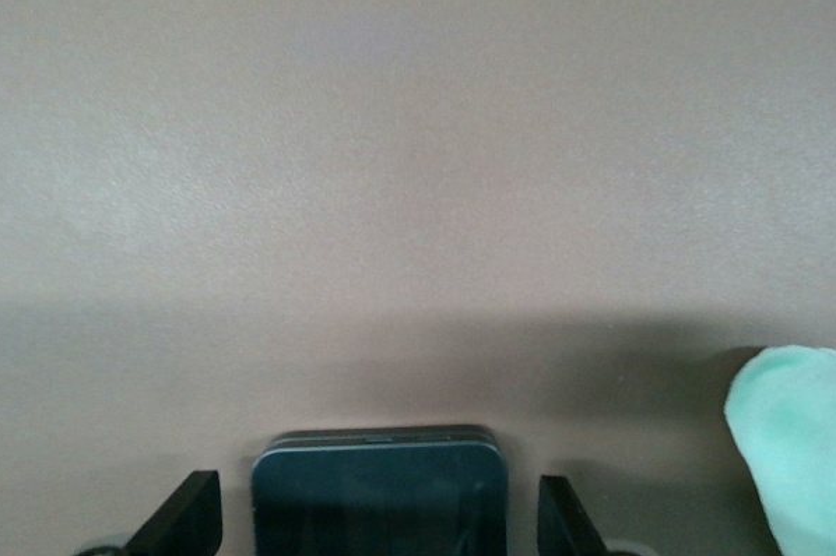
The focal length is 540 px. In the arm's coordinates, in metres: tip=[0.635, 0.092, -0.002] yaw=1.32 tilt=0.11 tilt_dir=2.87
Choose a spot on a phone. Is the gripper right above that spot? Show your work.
Phone: pixel (380, 523)
Spot straight below the gripper: (384, 488)
Error right in the image ≈ 0.000 m
Error up in the image ≈ -0.007 m
Image right, in the arm's axes = (cos(yaw), sin(yaw)) = (cos(1.32), sin(1.32)) = (0.248, 0.969)
Image up, in the arm's axes = (-sin(yaw), cos(yaw)) = (-0.969, 0.248)
Move = error right × image right + error up × image up = 0.000 × (0.248, 0.969) + (-0.007) × (-0.969, 0.248) = (0.007, -0.002) m
Goal = tip + move = (0.635, 0.092) + (0.007, -0.002) = (0.642, 0.090) m
Distance to move = √(0.007² + (-0.002)²) = 0.007 m
Lined up (within 0.02 m)? 0.007 < 0.02, so yes
